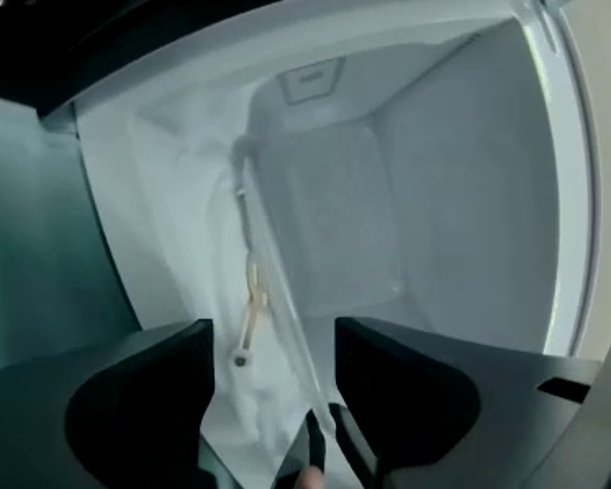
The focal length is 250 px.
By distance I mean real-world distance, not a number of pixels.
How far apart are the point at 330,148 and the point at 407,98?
5.34 inches

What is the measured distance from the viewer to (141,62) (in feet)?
0.223

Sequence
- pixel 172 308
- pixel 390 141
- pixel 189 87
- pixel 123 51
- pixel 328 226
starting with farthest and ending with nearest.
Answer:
pixel 328 226, pixel 390 141, pixel 172 308, pixel 189 87, pixel 123 51

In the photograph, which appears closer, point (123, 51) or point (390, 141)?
point (123, 51)

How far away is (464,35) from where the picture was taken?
0.083 metres

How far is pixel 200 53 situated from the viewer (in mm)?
69

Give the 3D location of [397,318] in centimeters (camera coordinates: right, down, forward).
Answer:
(12.9, 10.6, 34.8)

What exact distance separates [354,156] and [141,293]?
0.308m

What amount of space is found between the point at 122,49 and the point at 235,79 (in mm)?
45

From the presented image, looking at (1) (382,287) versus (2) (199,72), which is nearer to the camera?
(2) (199,72)

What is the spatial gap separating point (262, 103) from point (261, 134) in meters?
0.082

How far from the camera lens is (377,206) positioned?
35.1cm

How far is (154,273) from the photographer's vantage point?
0.101m

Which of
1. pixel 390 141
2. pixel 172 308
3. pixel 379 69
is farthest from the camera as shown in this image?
pixel 390 141

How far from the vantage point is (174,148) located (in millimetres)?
117

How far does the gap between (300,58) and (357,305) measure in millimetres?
371

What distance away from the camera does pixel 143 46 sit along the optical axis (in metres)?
0.054

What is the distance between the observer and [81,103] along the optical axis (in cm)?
7.2

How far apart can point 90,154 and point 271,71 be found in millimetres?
89

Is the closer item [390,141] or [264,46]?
[264,46]

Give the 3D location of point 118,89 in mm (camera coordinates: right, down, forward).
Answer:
(-77, -62, 71)

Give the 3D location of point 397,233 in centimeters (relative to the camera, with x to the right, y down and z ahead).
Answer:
(13.4, -1.4, 35.9)

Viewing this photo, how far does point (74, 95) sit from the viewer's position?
0.060 m
